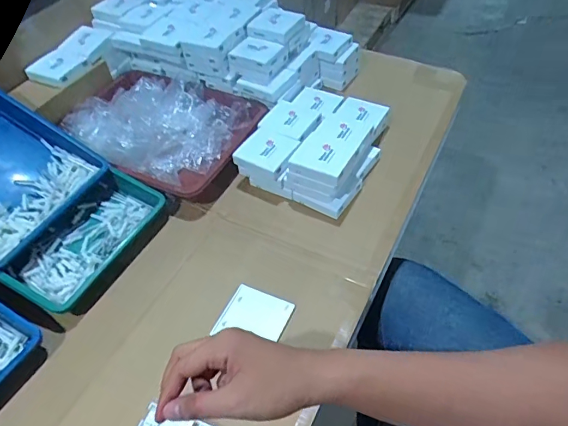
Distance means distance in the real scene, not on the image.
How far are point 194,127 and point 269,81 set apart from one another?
0.162m

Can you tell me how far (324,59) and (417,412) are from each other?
0.682 m

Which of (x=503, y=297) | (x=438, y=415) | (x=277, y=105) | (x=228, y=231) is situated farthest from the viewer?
(x=503, y=297)

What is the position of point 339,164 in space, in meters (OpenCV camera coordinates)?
(0.083, -0.072, 0.644)

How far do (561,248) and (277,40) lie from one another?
3.806 feet

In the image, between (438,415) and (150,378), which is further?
(150,378)

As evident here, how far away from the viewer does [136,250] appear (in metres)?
0.688

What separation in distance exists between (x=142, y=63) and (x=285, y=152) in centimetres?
39.1

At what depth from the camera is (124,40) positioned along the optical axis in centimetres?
84.4

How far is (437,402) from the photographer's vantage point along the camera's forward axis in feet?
1.207

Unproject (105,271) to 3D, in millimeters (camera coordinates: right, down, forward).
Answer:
(-272, 89, 661)

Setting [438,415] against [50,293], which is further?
[50,293]

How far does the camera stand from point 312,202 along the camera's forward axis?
697 millimetres

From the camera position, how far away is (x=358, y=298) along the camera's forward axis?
594mm

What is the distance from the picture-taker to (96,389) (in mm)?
562

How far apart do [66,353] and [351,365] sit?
15.80 inches

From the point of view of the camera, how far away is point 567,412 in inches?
13.65

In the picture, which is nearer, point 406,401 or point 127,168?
point 406,401

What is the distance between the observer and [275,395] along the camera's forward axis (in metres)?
0.353

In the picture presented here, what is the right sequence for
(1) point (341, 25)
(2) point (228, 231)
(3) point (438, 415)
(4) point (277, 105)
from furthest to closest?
1. (1) point (341, 25)
2. (4) point (277, 105)
3. (2) point (228, 231)
4. (3) point (438, 415)

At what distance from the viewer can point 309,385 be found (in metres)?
0.359

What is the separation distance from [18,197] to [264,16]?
0.532 m

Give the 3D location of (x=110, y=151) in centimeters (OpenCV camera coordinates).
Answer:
(-29.4, -10.4, 73.4)
